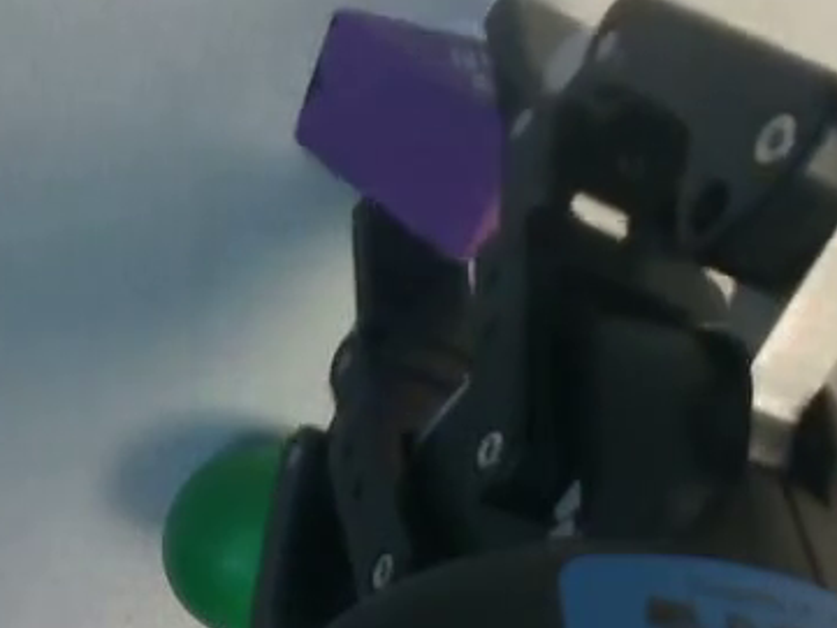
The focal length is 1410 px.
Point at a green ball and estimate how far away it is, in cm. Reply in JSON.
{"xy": [221, 510], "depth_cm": 29.5}
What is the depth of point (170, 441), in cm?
32.0
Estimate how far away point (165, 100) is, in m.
0.261
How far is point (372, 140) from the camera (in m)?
0.251
